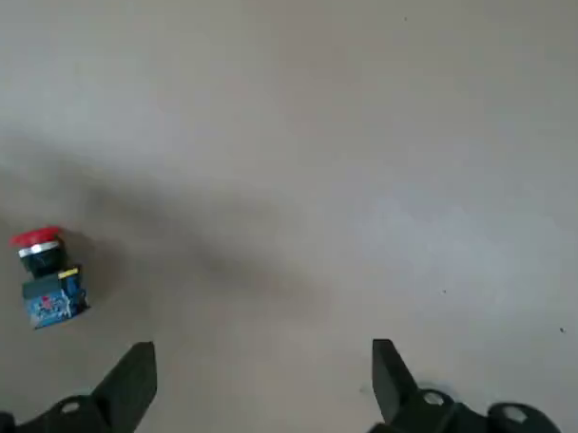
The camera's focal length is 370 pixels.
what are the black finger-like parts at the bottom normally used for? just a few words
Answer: gripping and picking things up
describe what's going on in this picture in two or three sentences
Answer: a pale, mostly bare surface is seen from a robot gripper's camera, with two black fingers poking in at the bottom. over on the left there's a small object with a red top, a silvery band and a blue patterned part. a soft dark shadow stretches across the surface next to it.
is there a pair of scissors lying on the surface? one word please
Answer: no
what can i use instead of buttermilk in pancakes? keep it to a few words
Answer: milk with a little lemon juice
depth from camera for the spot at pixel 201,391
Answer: about 319mm
